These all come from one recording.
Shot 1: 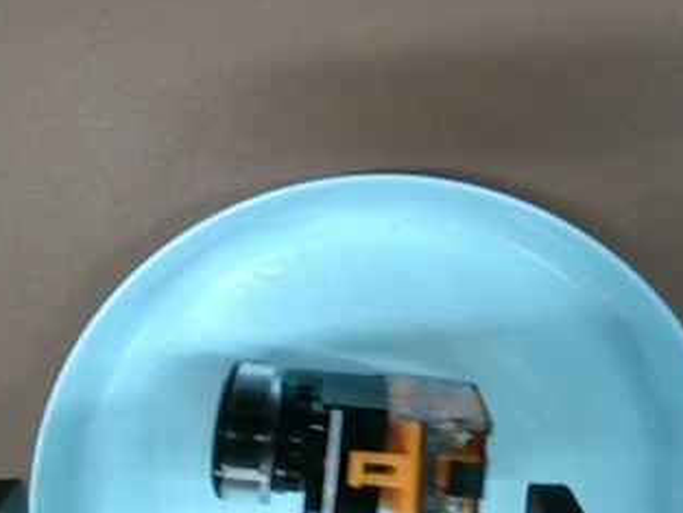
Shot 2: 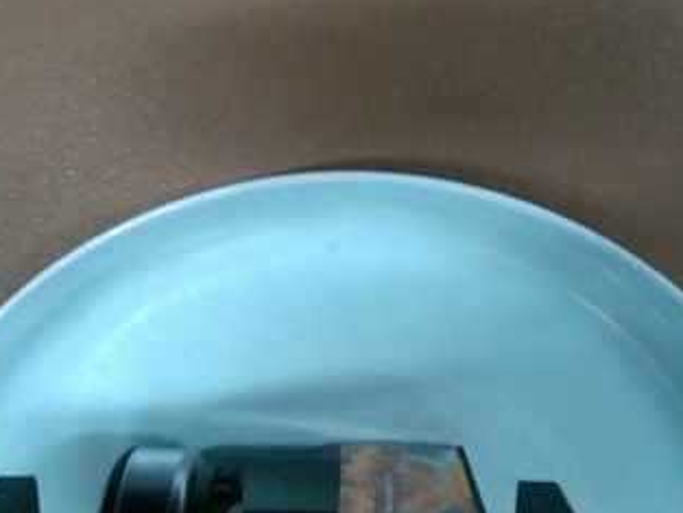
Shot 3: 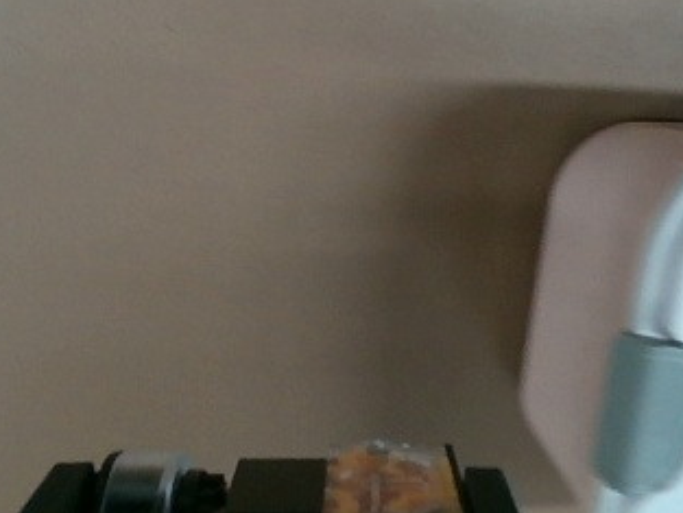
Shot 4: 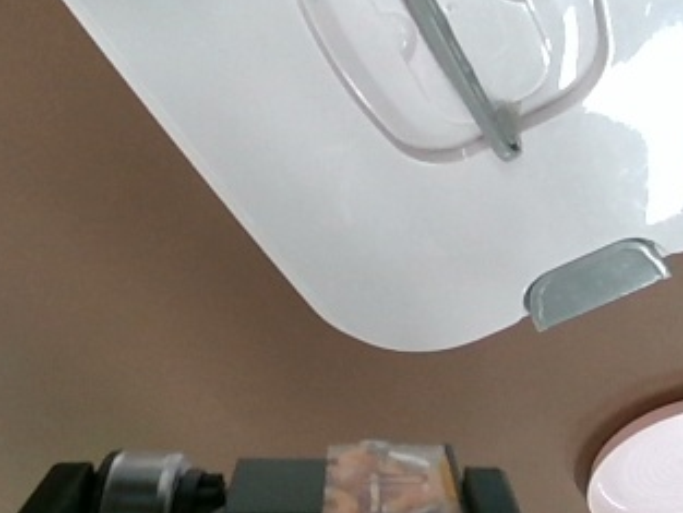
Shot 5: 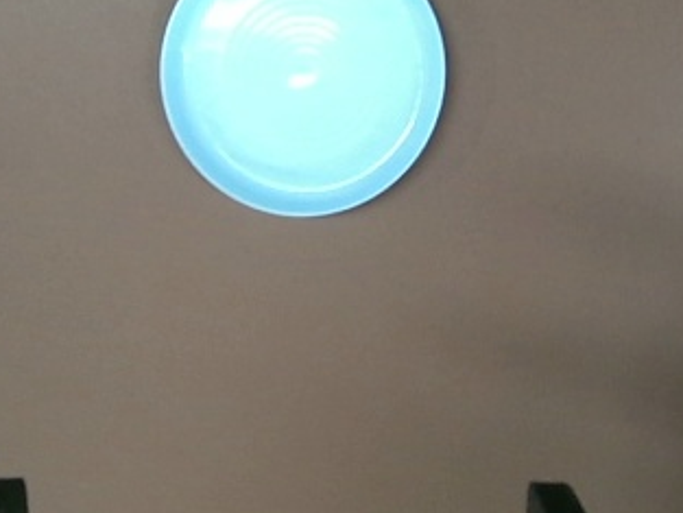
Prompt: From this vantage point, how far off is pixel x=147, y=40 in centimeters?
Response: 56.4 centimetres.

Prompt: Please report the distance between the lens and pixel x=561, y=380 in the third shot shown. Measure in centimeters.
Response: 43.1 centimetres.

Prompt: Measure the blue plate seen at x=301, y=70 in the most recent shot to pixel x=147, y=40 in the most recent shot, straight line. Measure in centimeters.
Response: 10.9 centimetres.

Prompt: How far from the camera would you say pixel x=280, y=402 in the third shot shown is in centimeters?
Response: 47.3 centimetres.

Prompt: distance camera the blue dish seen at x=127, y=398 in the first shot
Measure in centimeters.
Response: 23.0 centimetres.

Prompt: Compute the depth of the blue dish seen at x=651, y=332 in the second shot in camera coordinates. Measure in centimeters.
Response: 16.0 centimetres.

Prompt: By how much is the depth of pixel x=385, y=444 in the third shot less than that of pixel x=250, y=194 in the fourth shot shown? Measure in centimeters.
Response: 18.4 centimetres.

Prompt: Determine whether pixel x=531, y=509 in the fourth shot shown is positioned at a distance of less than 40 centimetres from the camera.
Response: No.

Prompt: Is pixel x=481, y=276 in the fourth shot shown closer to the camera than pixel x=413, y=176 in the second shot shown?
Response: No.

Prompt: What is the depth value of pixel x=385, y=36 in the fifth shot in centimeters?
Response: 54.0 centimetres.

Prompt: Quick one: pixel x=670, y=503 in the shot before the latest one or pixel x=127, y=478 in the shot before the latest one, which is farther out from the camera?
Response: Pixel x=670, y=503 in the shot before the latest one.

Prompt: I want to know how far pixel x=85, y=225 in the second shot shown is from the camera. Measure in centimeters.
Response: 17.0 centimetres.

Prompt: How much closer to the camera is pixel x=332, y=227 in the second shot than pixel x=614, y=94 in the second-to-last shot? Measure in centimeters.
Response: 16.6 centimetres.

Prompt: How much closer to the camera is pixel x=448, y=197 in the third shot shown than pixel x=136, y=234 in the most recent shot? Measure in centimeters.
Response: 13.4 centimetres.

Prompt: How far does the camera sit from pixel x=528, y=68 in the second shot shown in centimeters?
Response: 16.5 centimetres.

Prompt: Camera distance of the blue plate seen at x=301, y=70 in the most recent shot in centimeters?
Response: 55.1 centimetres.

